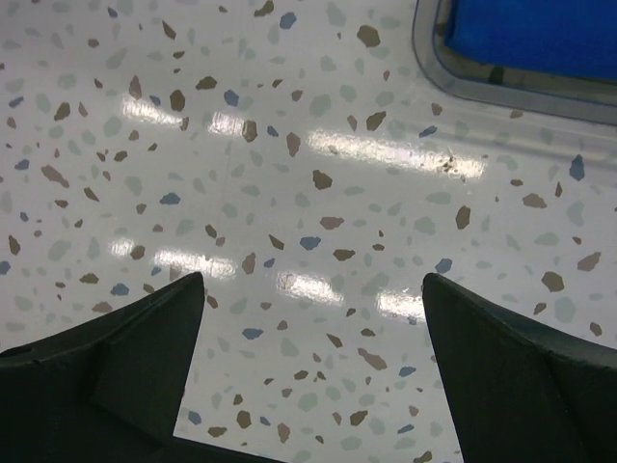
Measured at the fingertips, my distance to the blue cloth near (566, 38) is 10.7 inches.
